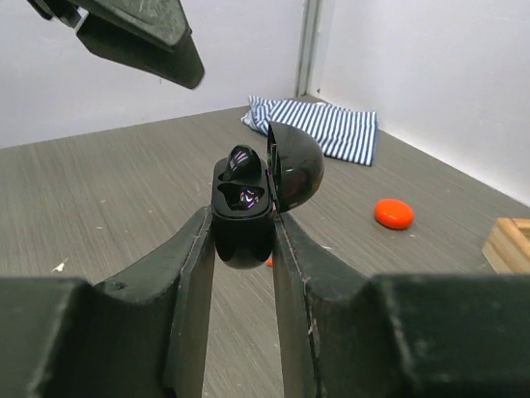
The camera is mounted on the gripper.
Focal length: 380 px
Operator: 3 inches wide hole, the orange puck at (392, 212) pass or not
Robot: yes
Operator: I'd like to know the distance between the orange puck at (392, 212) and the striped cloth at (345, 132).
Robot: 9.6 inches
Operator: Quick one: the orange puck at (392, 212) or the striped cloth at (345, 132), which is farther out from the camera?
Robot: the striped cloth
